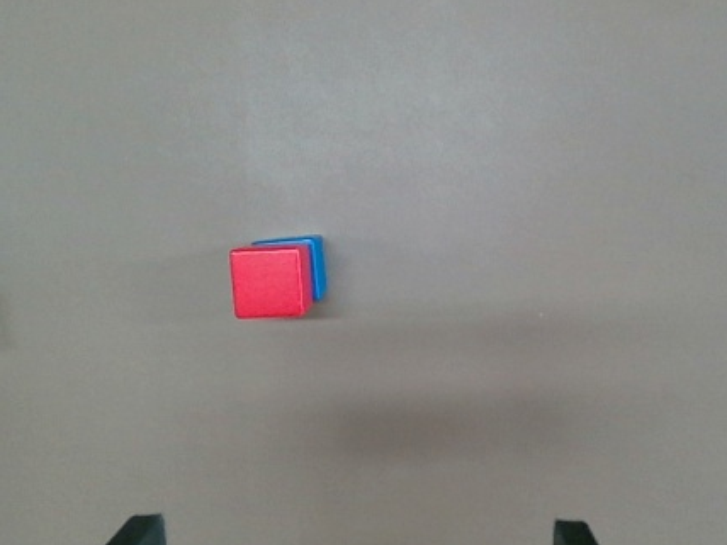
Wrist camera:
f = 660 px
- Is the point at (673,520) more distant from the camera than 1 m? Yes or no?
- No
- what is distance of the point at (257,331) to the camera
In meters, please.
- Roughly 0.568 m
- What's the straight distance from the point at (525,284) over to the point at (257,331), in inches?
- Roughly 9.1 in
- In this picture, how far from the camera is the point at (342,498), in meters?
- Roughly 0.578 m
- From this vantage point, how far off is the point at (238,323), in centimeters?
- Roughly 56.8 cm
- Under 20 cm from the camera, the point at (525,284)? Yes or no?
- No
